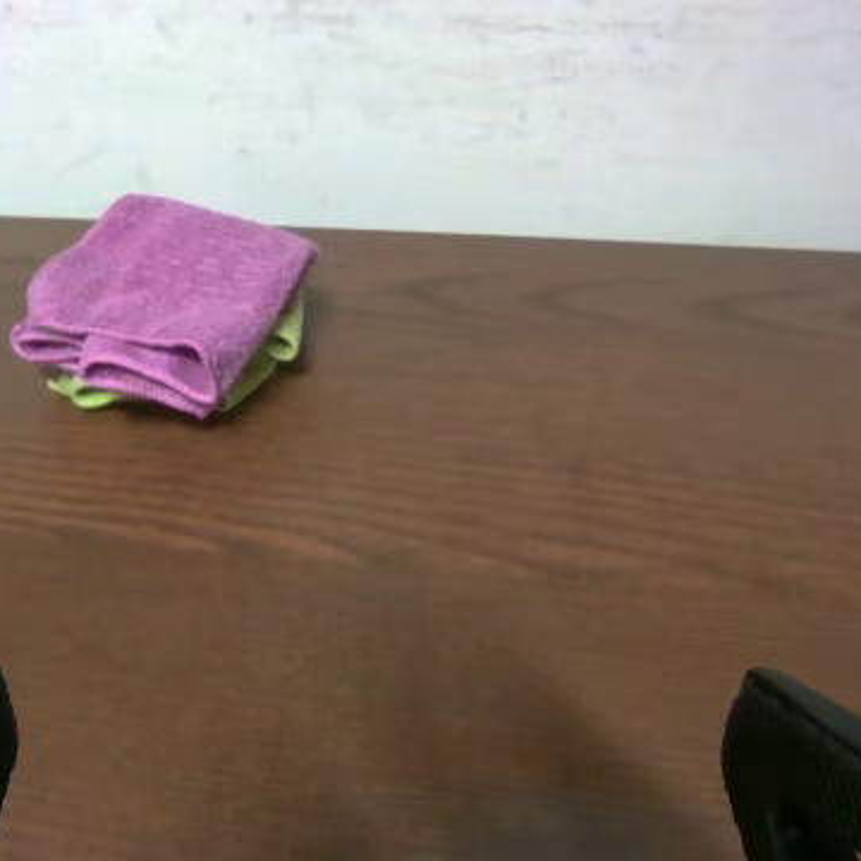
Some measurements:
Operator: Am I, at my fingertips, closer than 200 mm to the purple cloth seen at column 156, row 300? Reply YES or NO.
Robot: NO
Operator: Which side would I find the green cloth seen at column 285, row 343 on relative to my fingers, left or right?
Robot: left
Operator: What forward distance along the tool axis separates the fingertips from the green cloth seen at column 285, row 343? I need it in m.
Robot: 0.33 m
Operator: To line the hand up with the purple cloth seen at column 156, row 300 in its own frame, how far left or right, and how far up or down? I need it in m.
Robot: left by 0.11 m, down by 0.04 m
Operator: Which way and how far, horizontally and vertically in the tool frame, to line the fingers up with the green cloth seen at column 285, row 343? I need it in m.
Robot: left by 0.04 m, down by 0.07 m
